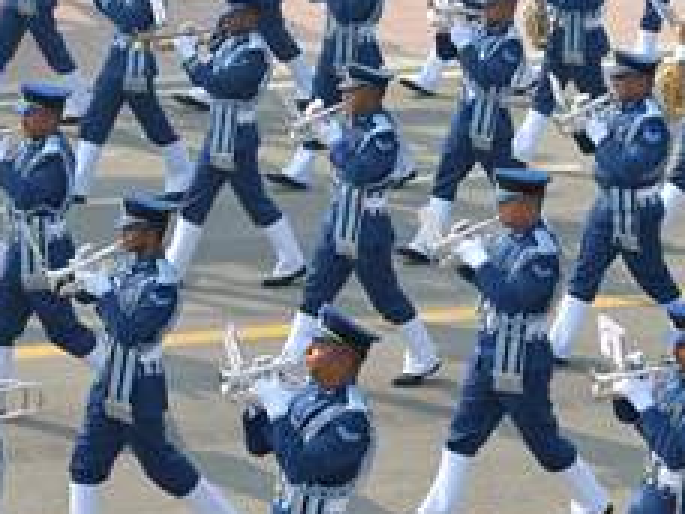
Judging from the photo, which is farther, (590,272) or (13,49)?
(13,49)

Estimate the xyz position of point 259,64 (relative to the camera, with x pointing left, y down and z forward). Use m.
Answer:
(0.51, -1.18, 19.88)

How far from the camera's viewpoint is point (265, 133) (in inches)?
946

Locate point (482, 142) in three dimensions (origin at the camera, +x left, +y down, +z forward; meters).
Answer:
(-0.88, -0.72, 20.55)

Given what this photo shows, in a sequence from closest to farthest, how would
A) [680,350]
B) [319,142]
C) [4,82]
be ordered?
[680,350] < [319,142] < [4,82]

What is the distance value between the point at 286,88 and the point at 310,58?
314 millimetres

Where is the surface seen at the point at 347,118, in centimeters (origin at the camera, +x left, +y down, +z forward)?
(-3, -79, 1847)

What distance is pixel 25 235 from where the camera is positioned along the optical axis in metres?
17.2

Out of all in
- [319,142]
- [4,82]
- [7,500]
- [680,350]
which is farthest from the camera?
[4,82]

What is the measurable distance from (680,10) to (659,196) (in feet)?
26.1

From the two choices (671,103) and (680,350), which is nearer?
(680,350)

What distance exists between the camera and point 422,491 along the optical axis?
1709 cm

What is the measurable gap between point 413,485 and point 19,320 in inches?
90.5

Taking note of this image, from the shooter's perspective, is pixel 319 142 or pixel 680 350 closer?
pixel 680 350

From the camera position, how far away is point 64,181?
17.3 metres

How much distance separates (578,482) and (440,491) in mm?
705

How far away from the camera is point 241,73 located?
19.8 meters

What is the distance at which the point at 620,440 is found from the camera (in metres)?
18.0

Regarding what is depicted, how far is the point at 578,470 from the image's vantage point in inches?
649

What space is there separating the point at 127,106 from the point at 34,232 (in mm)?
6680

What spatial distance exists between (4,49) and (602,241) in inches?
244

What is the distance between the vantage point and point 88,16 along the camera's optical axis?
27060mm

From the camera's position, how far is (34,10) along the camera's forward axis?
23308mm
